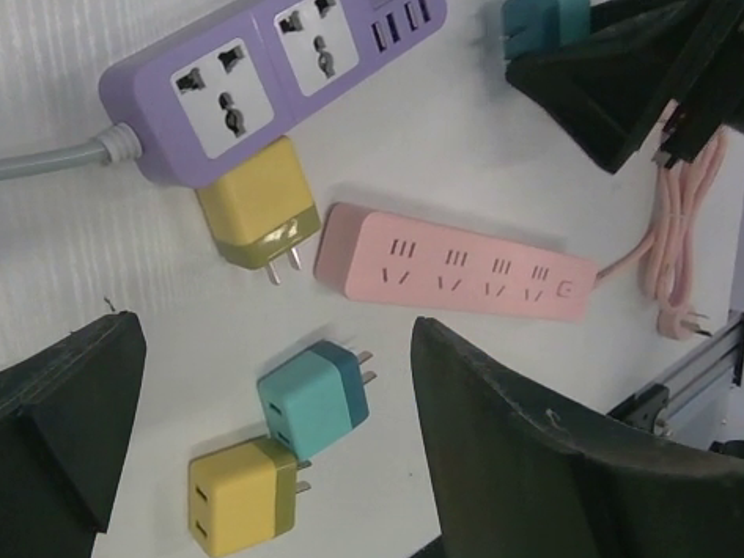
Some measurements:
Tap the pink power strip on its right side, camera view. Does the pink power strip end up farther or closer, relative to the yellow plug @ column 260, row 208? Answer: closer
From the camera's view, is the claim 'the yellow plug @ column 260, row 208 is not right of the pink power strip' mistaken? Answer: no
